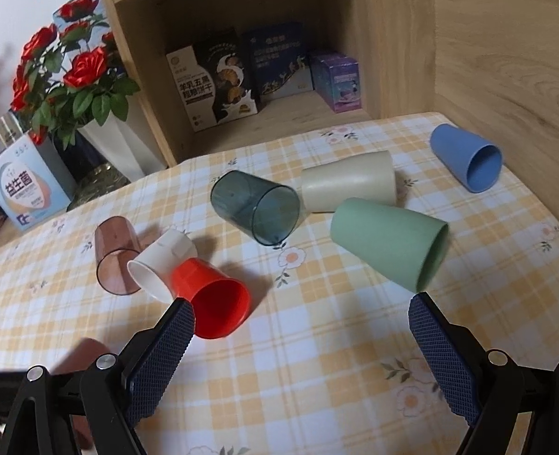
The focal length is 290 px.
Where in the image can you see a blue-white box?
(25, 190)

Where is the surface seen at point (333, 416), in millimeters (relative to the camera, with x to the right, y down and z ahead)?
(41, 150, 191)

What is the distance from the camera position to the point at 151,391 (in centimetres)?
7.4

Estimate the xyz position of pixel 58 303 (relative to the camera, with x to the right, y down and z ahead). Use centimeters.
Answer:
(-35.3, 12.0, 34.5)

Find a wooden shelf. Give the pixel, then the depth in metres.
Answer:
[222,2], 0.578 metres

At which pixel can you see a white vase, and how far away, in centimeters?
(122, 145), 48.4 centimeters

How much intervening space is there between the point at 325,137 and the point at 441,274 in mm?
326

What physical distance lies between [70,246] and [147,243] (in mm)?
210

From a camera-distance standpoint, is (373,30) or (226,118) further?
(226,118)

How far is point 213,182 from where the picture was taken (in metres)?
0.464

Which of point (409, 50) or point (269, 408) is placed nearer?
point (269, 408)

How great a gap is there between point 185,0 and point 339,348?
0.826 m

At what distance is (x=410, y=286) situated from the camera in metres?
0.231

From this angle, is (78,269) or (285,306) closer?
(285,306)

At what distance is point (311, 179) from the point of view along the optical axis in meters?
0.323

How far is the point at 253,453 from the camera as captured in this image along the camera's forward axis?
0.592 feet

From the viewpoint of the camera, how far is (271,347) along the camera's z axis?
0.813ft

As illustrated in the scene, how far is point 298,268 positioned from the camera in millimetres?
303

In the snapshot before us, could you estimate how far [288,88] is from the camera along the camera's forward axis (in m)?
0.719

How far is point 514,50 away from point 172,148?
0.598 m
